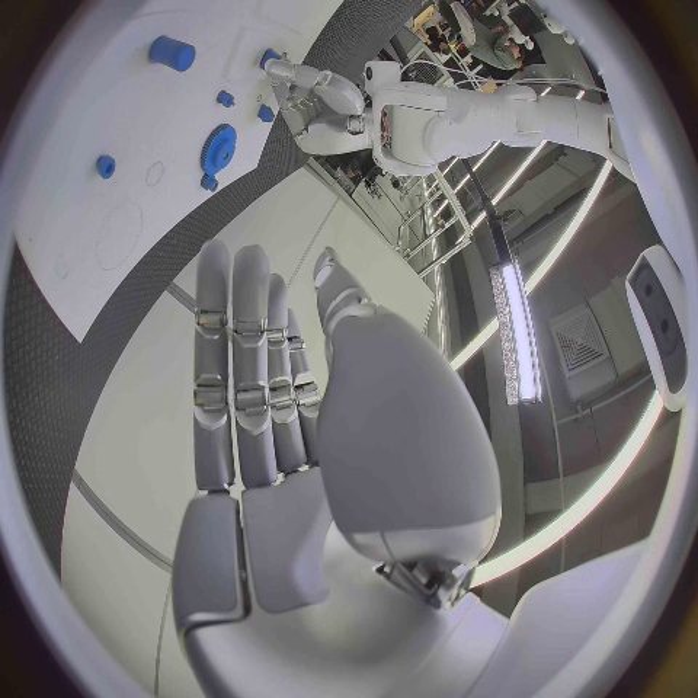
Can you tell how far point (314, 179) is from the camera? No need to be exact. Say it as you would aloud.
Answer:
One hundred seven centimetres
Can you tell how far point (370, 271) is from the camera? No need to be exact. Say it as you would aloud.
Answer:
One hundred twenty-six centimetres
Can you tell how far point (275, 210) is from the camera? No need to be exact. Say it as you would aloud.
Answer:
One hundred four centimetres
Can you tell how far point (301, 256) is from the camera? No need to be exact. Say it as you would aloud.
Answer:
One hundred twenty centimetres
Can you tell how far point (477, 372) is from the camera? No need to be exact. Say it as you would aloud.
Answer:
One hundred ninety-eight centimetres
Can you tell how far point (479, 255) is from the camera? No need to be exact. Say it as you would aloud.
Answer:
Two hundred forty-seven centimetres
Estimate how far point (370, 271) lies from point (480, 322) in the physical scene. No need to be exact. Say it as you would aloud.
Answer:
One hundred eighty centimetres
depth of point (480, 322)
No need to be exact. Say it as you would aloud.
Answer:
Two hundred twelve centimetres
